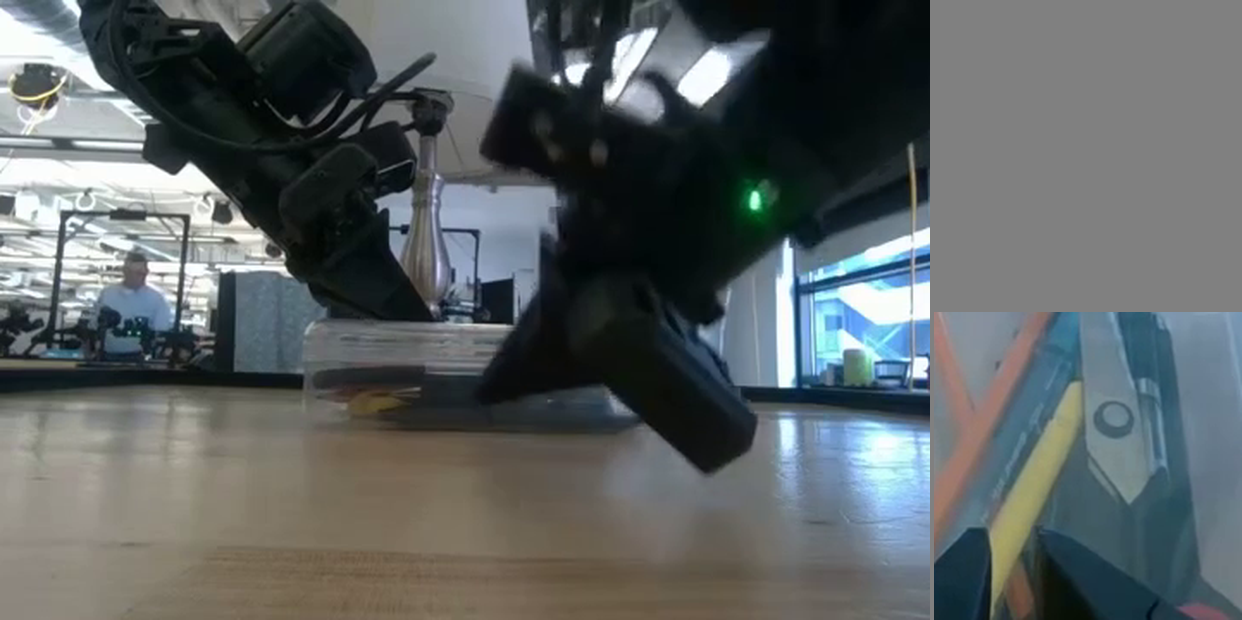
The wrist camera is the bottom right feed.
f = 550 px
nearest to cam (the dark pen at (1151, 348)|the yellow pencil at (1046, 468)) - the yellow pencil
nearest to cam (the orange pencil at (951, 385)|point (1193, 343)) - the orange pencil at (951, 385)
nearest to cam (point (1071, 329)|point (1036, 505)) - point (1036, 505)
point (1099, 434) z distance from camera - 140 millimeters
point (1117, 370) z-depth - 152 millimeters
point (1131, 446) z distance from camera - 143 millimeters
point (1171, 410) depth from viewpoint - 154 millimeters
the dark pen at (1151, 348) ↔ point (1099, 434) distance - 36 millimeters
